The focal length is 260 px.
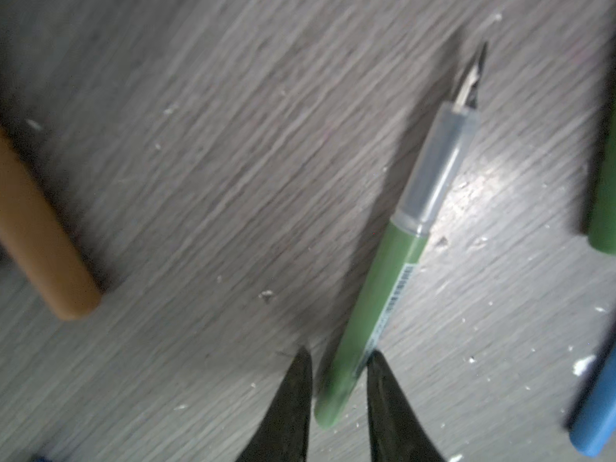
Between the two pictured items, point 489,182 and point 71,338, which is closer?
point 489,182

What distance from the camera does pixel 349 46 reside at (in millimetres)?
59

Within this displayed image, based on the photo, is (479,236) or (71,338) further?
(71,338)

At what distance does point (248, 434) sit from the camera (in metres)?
0.116

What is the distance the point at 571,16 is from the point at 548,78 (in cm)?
1.3

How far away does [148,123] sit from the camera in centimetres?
6.8

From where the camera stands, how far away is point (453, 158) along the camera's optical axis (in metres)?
0.061

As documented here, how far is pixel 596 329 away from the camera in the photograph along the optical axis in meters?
0.089

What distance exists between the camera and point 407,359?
3.85 inches

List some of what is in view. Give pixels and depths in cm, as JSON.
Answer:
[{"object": "grey wood-grain desk", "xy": [198, 160], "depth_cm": 7.1}]

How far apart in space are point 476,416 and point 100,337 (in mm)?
151

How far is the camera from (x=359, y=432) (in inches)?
4.54

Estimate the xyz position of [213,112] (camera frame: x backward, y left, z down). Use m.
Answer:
(-0.067, 0.023, -0.028)

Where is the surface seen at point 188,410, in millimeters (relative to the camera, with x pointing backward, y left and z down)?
(-110, 46, 66)

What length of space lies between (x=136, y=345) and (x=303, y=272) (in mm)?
64

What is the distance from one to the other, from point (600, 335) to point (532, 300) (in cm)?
3.8

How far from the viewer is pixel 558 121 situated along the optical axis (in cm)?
6.2
